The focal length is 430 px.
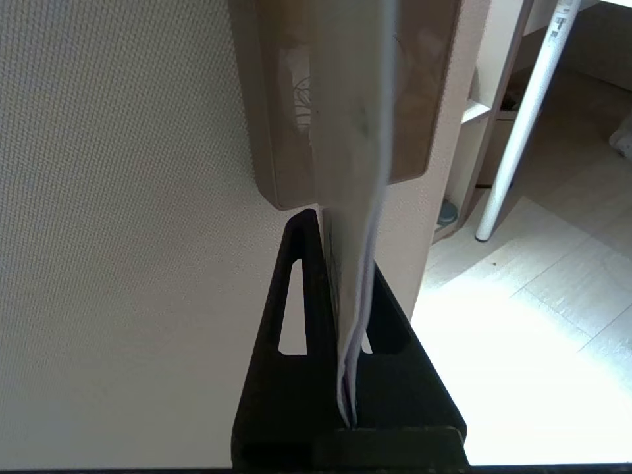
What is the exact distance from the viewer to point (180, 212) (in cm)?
18.3

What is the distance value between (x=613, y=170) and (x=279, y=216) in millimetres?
1675

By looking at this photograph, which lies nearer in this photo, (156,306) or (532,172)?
(156,306)

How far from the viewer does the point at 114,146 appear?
0.151 meters

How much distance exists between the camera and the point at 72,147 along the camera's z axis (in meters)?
0.145

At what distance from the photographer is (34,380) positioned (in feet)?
0.725

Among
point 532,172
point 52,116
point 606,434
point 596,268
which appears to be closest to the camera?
point 52,116

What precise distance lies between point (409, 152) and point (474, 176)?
1.090 meters

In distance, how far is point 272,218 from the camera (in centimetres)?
21.0

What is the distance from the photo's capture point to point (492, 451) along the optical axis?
0.934 m

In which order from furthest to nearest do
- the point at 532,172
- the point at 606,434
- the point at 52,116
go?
1. the point at 532,172
2. the point at 606,434
3. the point at 52,116

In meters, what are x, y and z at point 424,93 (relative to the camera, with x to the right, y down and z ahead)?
(0.041, -0.055, 0.169)

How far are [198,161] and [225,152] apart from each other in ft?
0.038

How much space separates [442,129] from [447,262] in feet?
3.657

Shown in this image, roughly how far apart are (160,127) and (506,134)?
1.359m

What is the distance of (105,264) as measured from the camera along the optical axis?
18.7 cm

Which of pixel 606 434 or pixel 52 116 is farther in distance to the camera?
pixel 606 434

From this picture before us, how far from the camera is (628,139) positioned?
1.524 metres

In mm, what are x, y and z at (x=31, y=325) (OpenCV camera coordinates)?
(-138, 43, 193)

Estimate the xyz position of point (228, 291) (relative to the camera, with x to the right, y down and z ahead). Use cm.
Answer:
(-4.9, 3.0, 23.2)

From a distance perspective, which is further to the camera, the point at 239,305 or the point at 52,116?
the point at 239,305

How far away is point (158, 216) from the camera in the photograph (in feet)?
0.591

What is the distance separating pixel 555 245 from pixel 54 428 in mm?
1371
